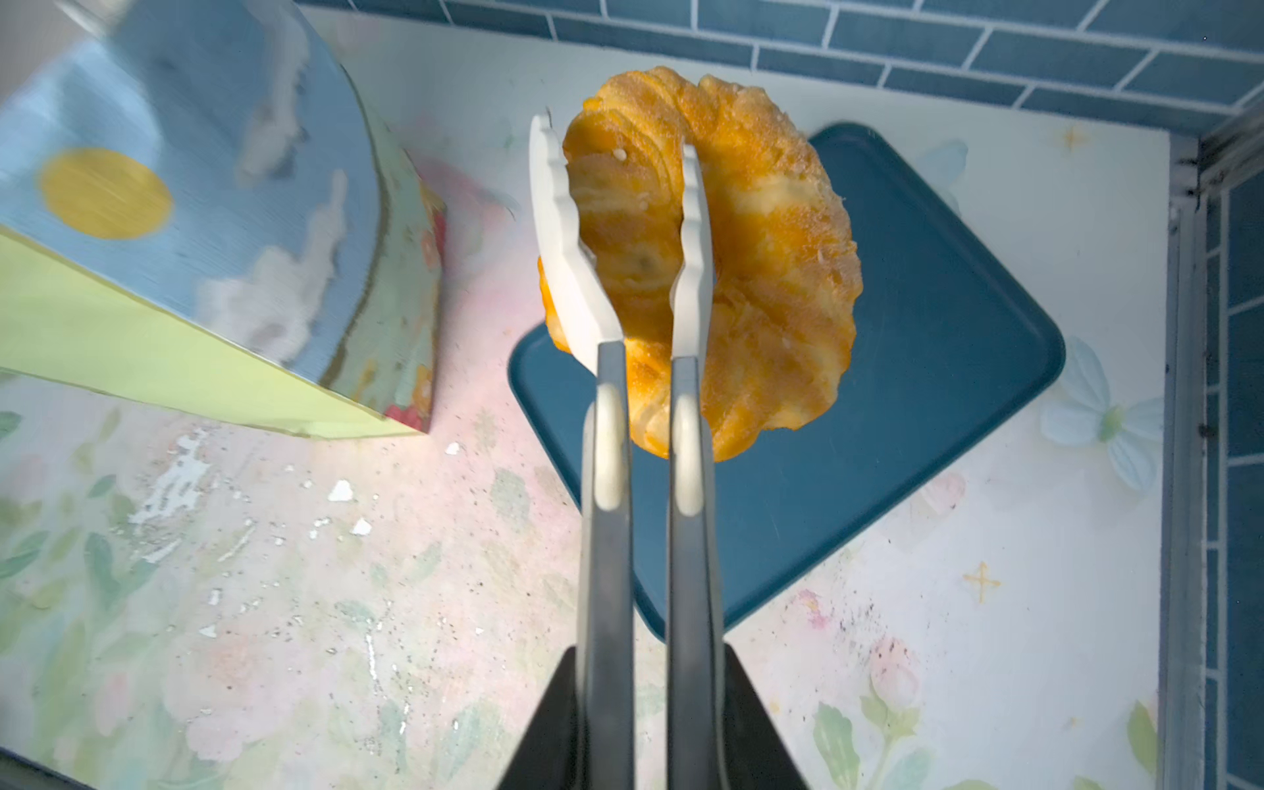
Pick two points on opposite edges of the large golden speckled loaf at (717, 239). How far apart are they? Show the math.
Real size ≈ 12.1 cm
Endpoints: (675, 73), (766, 429)
Size in pixels = sqrt((766 - 675)^2 + (429 - 73)^2) = 367 px
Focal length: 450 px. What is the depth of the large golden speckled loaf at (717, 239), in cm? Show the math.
Depth = focal length * real size / size in pixels = 450 * 12.1 / 367 = 14.8 cm
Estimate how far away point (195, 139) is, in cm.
16.7
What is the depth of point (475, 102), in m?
0.448
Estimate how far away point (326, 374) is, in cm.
26.7
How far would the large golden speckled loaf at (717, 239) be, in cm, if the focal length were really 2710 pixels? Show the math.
Depth = focal length * real size / size in pixels = 2710 * 12.1 / 367 = 89.3 cm
